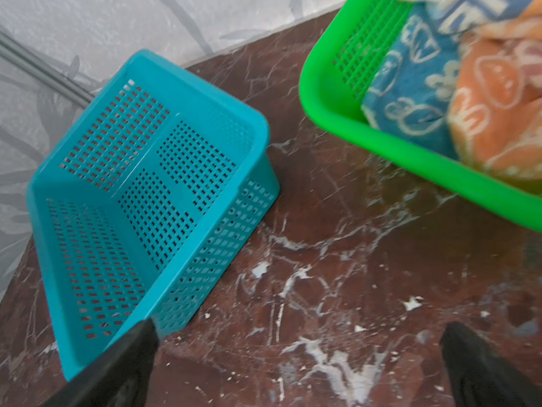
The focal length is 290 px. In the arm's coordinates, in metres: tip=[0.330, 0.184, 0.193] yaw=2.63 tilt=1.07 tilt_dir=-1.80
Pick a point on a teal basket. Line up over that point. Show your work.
Teal basket: pixel (153, 191)
Where the gripper would land: (394, 344)
Error right in the image ≈ -0.340 m
Error up in the image ≈ 0.205 m
Image right, in the arm's axes = (cos(yaw), sin(yaw)) = (cos(2.63), sin(2.63)) = (-0.872, 0.490)
Image up, in the arm's axes = (-sin(yaw), cos(yaw)) = (-0.490, -0.872)
Move = error right × image right + error up × image up = -0.340 × (-0.872, 0.490) + 0.205 × (-0.490, -0.872) = (0.196, -0.345) m
Target = tip + move = (0.330, 0.184) + (0.196, -0.345) = (0.526, -0.161) m
Distance to move = √(0.196² + (-0.345)²) = 0.397 m
Already lined up (within 0.02 m)? 0.397 ≥ 0.02, so no
